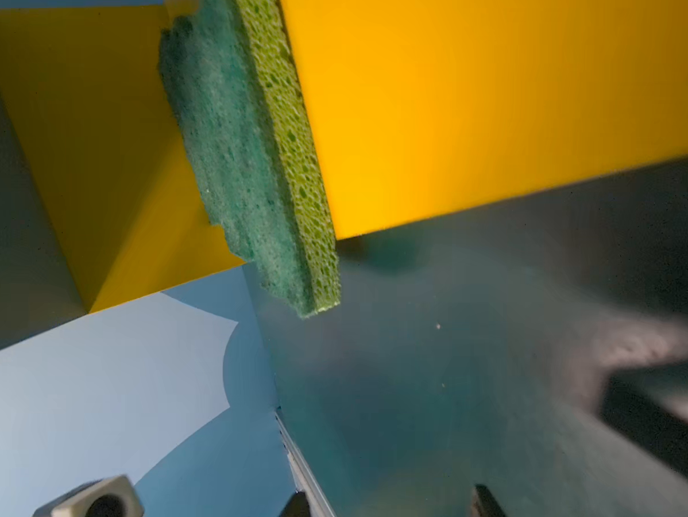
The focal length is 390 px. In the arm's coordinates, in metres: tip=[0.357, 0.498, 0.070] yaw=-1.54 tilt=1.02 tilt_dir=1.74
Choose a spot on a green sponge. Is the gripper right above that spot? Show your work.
Green sponge: at (227, 63)
Spot straight below the gripper: (517, 414)
Error right in the picture ≈ -0.121 m
Error up in the picture ≈ 0.079 m
Picture right, in the arm's axes = (cos(yaw), sin(yaw)) = (cos(-1.54), sin(-1.54)) = (0.031, -1.000)
Picture up, in the arm's axes = (-sin(yaw), cos(yaw)) = (1.000, 0.031)
Move = error right × picture right + error up × picture up = -0.121 × (0.031, -1.000) + 0.079 × (1.000, 0.031) = (0.075, 0.123) m
Target = tip + move = (0.357, 0.498) + (0.075, 0.123) = (0.432, 0.621) m
Distance to move = √(0.075² + 0.123²) = 0.144 m
Lined up (within 0.02 m)? 0.144 ≥ 0.02, so no
